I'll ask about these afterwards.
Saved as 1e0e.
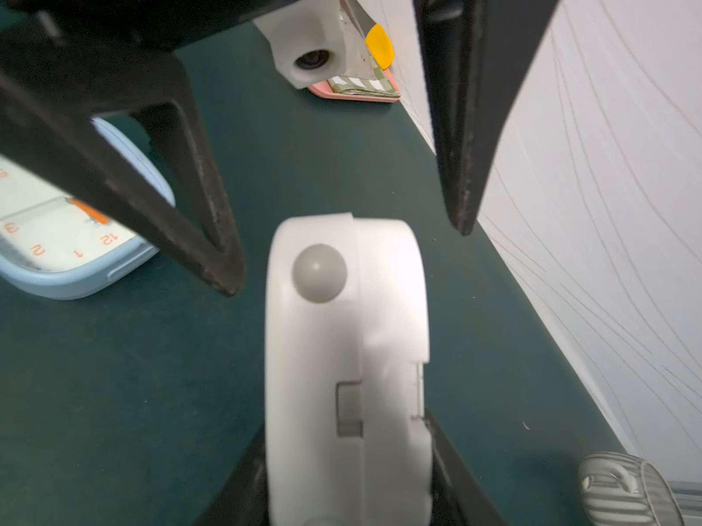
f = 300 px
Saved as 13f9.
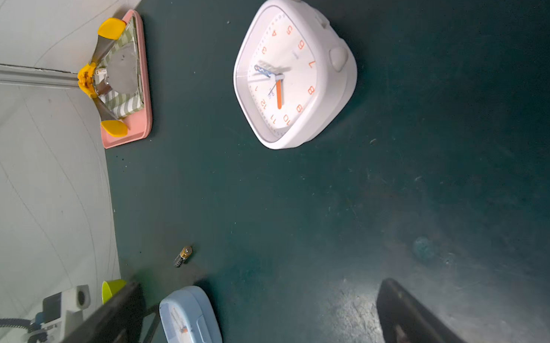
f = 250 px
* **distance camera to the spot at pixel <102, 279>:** 64.7 centimeters
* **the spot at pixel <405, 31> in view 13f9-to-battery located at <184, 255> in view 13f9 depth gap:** 21.0 centimeters
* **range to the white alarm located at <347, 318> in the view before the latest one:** 7.2 centimeters
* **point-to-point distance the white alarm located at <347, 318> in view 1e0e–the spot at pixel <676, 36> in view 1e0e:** 51.3 centimeters
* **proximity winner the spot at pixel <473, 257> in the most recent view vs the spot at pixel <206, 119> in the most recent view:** the spot at pixel <473, 257> in the most recent view
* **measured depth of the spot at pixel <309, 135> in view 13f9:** 19.7 centimeters
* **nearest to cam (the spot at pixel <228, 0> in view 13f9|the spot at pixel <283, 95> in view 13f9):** the spot at pixel <283, 95> in view 13f9
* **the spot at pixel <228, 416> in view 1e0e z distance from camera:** 20.6 centimeters
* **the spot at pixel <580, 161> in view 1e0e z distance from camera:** 45.4 centimeters
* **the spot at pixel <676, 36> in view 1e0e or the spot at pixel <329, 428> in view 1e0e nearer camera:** the spot at pixel <329, 428> in view 1e0e
